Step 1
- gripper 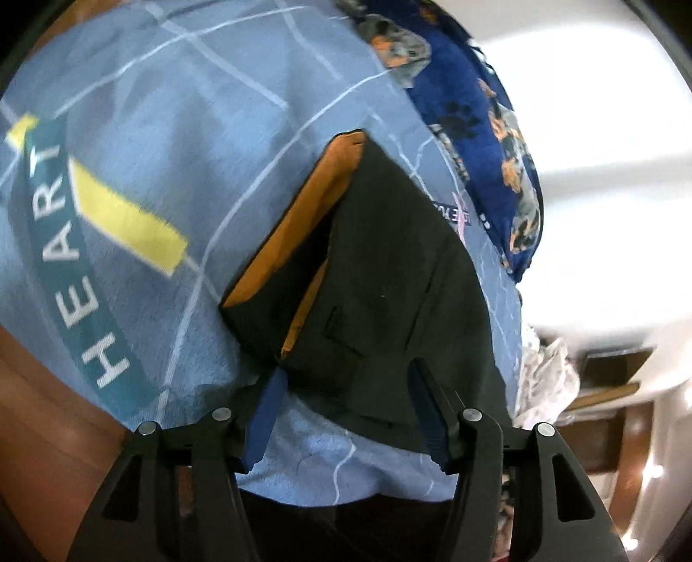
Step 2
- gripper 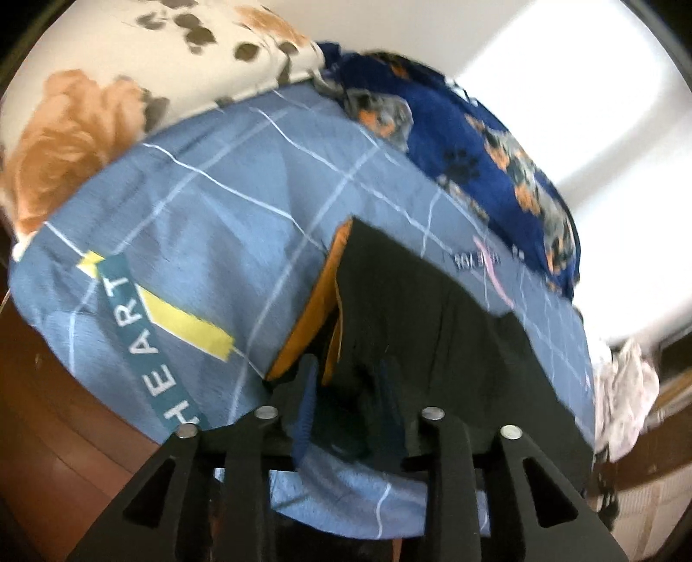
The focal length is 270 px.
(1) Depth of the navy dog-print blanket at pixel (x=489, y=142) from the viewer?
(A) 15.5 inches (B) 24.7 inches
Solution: A
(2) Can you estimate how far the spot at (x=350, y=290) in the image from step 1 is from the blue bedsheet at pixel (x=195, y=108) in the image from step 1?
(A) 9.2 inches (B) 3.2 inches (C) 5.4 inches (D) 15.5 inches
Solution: C
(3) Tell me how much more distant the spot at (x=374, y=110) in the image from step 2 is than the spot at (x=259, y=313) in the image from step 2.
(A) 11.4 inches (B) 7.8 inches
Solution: B
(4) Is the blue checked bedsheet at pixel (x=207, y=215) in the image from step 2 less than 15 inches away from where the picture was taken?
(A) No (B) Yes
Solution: B
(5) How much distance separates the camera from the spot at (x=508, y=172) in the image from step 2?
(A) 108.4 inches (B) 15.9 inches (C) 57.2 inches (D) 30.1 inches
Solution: B
